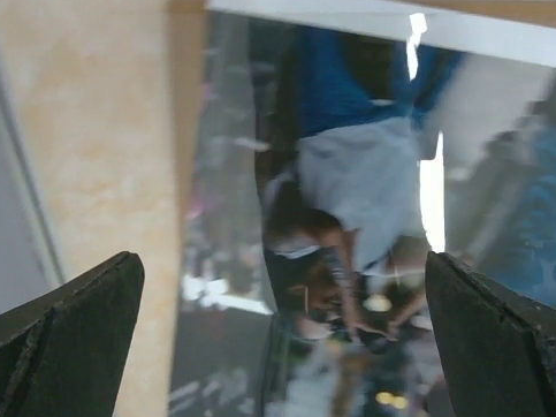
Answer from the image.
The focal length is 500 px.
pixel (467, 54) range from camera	225 mm.
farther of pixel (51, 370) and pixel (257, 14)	Pixel (257, 14).
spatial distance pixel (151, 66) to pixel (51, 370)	198 mm.
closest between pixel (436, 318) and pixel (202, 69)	Pixel (436, 318).
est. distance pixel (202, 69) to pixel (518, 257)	188 mm.
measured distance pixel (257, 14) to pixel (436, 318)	169 mm.
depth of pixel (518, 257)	253 mm.
